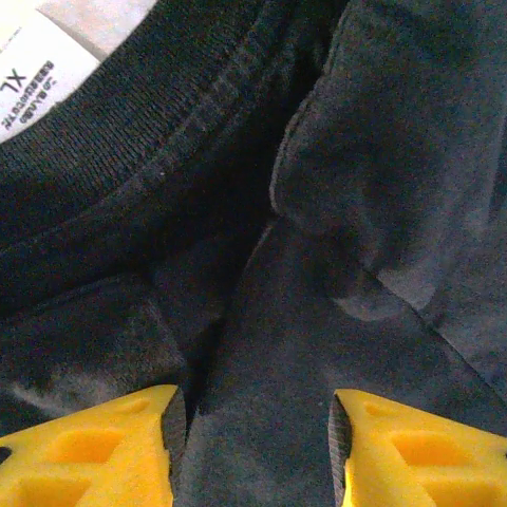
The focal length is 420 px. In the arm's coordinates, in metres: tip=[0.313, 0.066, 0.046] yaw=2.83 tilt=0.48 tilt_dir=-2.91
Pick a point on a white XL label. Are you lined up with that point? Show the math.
White XL label: pixel (23, 89)
Going straight down, the gripper lands at: (228, 371)
Offset right in the picture ≈ -0.043 m
Offset up in the picture ≈ 0.070 m
Picture right, in the arm's axes = (cos(yaw), sin(yaw)) = (cos(2.83), sin(2.83)) = (-0.952, 0.307)
Picture up, in the arm's axes = (-sin(yaw), cos(yaw)) = (-0.307, -0.952)
Move = offset right × picture right + offset up × picture up = -0.043 × (-0.952, 0.307) + 0.070 × (-0.307, -0.952) = (0.019, -0.080) m
New position = tip + move = (0.313, 0.066) + (0.019, -0.080) = (0.332, -0.014) m
Length of the move = √(0.019² + (-0.080)²) = 0.082 m
Lined up (within 0.02 m)? 0.082 ≥ 0.02, so no
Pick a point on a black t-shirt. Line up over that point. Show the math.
Black t-shirt: pixel (345, 211)
Going straight down, the gripper lands at: (228, 371)
Offset right in the picture ≈ 0.033 m
Offset up in the picture ≈ 0.041 m
Picture right, in the arm's axes = (cos(yaw), sin(yaw)) = (cos(2.83), sin(2.83)) = (-0.952, 0.307)
Picture up, in the arm's axes = (-sin(yaw), cos(yaw)) = (-0.307, -0.952)
Move = offset right × picture right + offset up × picture up = 0.033 × (-0.952, 0.307) + 0.041 × (-0.307, -0.952) = (-0.044, -0.029) m
New position = tip + move = (0.313, 0.066) + (-0.044, -0.029) = (0.269, 0.037) m
Length of the move = √((-0.044)² + (-0.029)²) = 0.053 m
Lined up already (within 0.02 m)? 0.053 ≥ 0.02, so no
